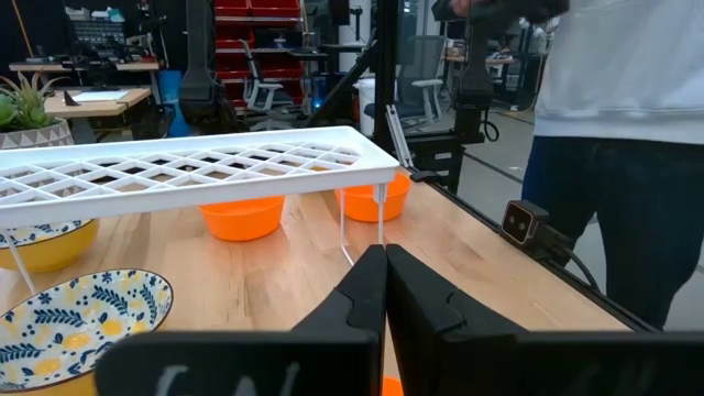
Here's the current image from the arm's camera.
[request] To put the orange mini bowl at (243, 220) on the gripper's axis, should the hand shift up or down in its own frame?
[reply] down
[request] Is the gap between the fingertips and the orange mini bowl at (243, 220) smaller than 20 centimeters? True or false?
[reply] false
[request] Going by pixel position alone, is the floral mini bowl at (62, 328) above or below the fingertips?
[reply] below
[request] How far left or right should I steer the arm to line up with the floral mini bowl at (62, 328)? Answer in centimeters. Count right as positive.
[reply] -24.7
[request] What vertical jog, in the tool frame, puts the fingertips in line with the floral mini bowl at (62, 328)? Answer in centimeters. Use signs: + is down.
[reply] 13.7
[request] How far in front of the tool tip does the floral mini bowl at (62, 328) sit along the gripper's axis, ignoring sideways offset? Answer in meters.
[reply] 0.134
